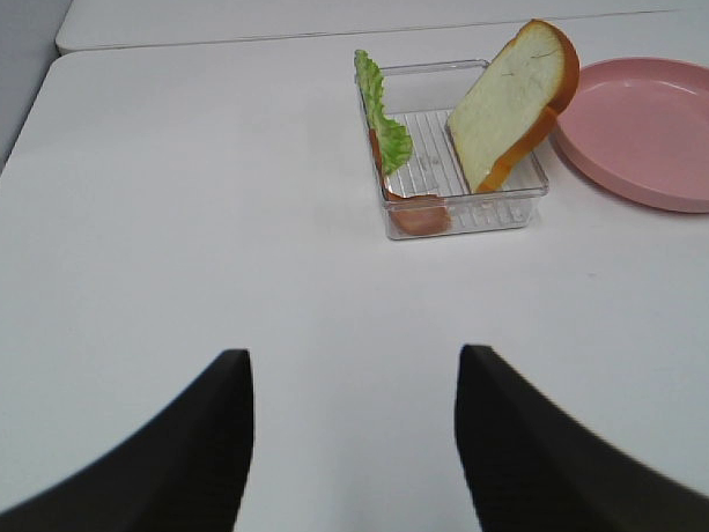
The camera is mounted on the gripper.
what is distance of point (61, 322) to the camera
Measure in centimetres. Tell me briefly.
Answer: The distance from the camera to point (61, 322) is 43.4 centimetres.
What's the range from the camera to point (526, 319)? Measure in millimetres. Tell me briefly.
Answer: Relative to the camera, point (526, 319) sits at a depth of 430 millimetres.
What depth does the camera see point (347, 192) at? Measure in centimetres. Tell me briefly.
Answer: The distance between the lens and point (347, 192) is 51.7 centimetres.
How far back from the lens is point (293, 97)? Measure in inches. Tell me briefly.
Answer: Measured from the camera, point (293, 97) is 24.0 inches away.
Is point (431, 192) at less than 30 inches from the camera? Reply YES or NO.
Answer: YES.
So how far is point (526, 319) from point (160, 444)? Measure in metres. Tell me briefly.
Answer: The distance separating point (526, 319) and point (160, 444) is roughly 0.382 metres.
